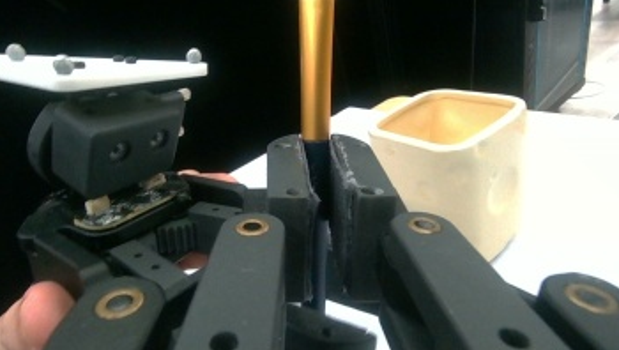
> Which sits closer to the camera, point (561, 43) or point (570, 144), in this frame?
point (570, 144)
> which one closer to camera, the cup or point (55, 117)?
point (55, 117)
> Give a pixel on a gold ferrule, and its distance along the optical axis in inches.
(315, 66), 3.6 in
